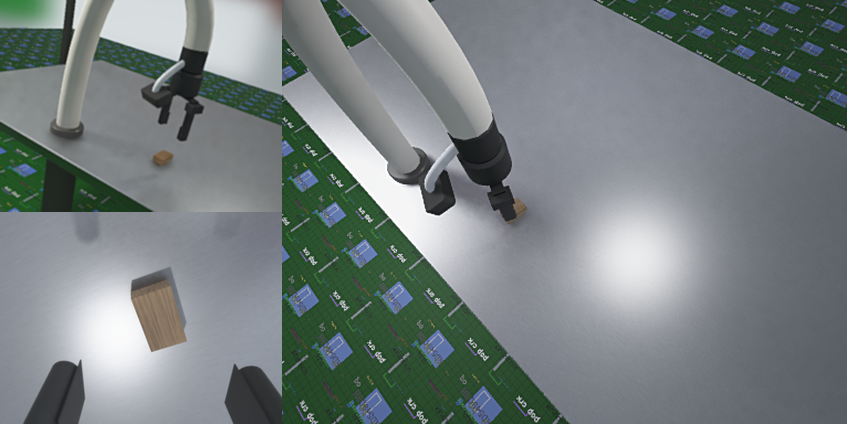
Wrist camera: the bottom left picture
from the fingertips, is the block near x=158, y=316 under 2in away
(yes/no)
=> No
